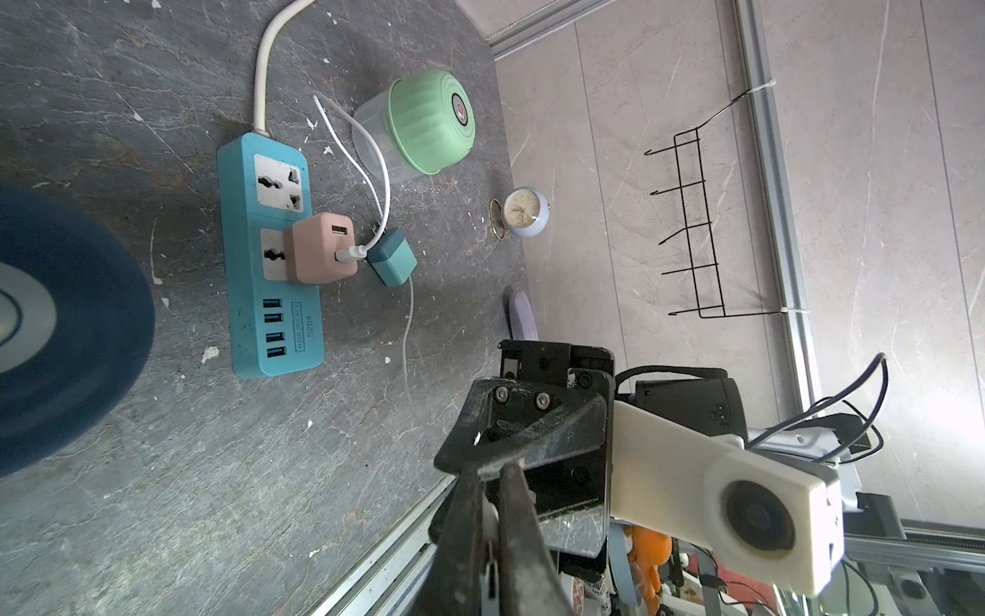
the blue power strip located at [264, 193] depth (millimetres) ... 240
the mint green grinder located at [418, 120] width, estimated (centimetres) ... 10.2
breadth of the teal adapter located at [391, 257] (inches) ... 1.7
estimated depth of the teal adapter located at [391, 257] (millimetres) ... 349
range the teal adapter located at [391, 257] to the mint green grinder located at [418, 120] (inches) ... 4.9
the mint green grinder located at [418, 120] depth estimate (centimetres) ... 31.9
